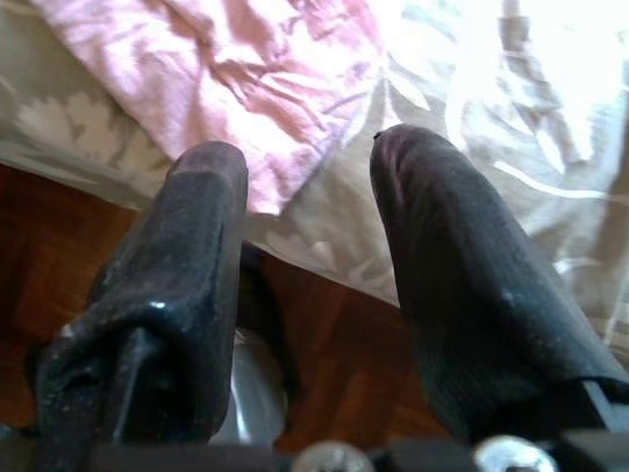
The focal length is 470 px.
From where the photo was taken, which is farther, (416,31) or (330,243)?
(330,243)

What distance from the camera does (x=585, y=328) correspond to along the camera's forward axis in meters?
0.067

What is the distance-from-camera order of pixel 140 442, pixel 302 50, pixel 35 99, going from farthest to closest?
1. pixel 35 99
2. pixel 302 50
3. pixel 140 442

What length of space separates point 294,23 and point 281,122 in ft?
0.142

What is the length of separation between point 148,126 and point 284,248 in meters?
0.107

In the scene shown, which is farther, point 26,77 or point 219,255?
point 26,77

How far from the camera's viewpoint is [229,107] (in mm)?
204

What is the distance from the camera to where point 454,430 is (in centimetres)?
7.8

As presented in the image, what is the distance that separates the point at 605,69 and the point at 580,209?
70 millimetres

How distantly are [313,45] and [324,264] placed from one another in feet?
0.418

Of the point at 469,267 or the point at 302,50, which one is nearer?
the point at 469,267

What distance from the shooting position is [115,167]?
25.9cm

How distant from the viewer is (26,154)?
294mm

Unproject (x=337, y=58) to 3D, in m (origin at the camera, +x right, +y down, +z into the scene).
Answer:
(0.010, -0.079, 0.204)

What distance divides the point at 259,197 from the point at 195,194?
0.479 feet

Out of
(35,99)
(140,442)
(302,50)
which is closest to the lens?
(140,442)

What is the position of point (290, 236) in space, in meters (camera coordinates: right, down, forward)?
(-0.015, 0.000, 0.268)

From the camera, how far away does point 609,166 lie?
232 mm

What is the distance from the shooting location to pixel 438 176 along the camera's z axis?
2.77 inches

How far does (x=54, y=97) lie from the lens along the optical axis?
23.3cm

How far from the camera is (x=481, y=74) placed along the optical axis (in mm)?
225

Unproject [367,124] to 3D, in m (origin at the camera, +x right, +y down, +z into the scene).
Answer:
(0.026, -0.055, 0.227)
